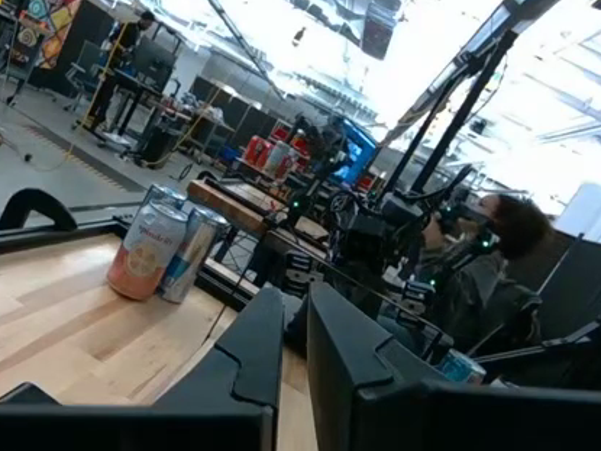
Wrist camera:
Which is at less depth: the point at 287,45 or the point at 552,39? the point at 552,39
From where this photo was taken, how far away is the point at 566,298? 3.85 meters
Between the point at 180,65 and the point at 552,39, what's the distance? 3.77 meters
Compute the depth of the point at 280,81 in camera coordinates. 5.46 meters
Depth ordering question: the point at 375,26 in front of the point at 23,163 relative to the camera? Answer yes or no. no
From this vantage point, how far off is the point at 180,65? 5.46 meters
